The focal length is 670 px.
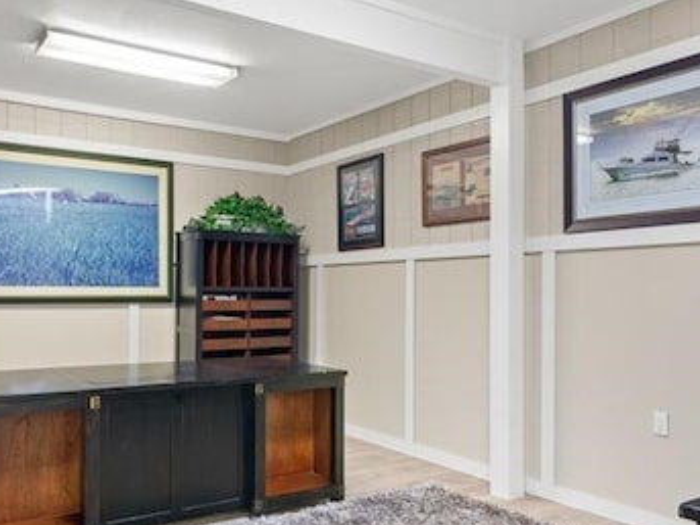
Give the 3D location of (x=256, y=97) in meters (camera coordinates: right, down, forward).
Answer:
(-0.70, -1.21, 4.96)

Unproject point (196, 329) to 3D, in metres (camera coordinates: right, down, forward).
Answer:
(-1.19, 0.52, 5.04)

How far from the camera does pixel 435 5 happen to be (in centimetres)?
350

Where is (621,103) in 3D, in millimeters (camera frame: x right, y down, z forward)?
(1348, -789, 3525)

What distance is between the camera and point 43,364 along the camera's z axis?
4693 mm

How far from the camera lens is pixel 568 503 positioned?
12.0 ft

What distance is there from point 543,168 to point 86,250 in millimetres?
3286

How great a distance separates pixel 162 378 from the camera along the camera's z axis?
3.11 meters

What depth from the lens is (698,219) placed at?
319 cm

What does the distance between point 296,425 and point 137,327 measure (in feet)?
6.94

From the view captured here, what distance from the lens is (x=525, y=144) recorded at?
3.97 meters

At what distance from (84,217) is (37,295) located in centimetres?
68

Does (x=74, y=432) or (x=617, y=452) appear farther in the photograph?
(x=617, y=452)

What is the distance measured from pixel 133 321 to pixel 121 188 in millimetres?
1047

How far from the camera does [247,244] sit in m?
5.43

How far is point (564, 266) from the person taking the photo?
3.77m

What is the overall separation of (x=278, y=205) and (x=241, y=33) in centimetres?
244

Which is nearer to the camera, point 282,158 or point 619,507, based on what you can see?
point 619,507

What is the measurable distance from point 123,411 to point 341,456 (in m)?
1.22

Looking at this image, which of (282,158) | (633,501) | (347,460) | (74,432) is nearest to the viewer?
(74,432)

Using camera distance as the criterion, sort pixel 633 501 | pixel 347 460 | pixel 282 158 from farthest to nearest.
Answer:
pixel 282 158 > pixel 347 460 > pixel 633 501

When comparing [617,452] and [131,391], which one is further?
[617,452]

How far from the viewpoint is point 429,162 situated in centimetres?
467
